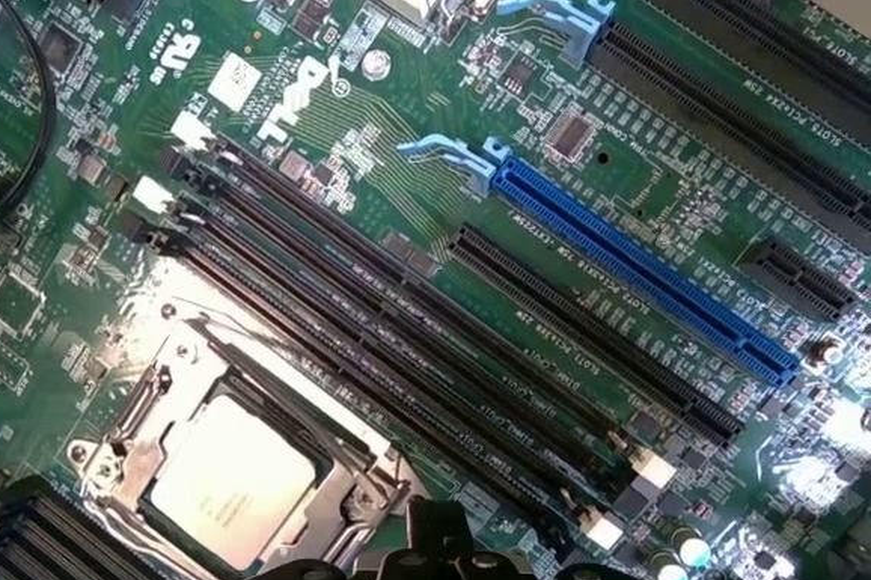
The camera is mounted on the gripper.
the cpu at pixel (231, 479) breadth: 4 cm.
